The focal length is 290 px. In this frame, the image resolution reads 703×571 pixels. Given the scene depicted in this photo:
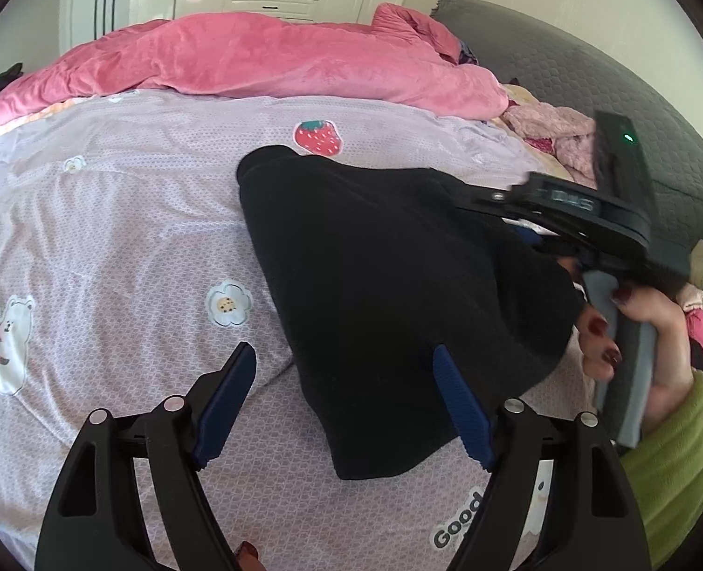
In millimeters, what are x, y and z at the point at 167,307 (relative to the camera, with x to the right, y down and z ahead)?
(-125, 16, 166)

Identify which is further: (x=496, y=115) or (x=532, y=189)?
(x=496, y=115)

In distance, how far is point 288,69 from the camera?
323 mm

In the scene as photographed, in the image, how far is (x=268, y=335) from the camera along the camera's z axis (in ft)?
0.581

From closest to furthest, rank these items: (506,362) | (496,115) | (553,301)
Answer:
(506,362) < (553,301) < (496,115)

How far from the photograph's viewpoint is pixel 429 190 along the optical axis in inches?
8.35

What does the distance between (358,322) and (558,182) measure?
0.134 m

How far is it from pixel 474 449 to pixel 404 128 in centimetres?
42.2

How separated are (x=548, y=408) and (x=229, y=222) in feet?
0.995

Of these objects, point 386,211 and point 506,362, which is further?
point 386,211

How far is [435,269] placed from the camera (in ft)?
0.538

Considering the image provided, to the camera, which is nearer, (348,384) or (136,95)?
(348,384)

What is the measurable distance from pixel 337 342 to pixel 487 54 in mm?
1753

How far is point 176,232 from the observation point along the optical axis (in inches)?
7.78

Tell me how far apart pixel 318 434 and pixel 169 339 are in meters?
0.110

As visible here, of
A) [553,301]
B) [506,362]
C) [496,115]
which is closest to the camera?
[506,362]

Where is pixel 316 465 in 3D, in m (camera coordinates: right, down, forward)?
(-0.018, 0.099, 0.134)

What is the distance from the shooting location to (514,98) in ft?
2.847

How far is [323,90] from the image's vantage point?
1.188 feet

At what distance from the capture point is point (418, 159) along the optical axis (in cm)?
34.0

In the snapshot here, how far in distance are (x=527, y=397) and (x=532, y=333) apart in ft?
0.184

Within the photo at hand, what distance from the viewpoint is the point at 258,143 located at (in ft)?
0.919

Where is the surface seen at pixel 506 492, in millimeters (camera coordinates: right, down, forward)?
(33, 44, 42)
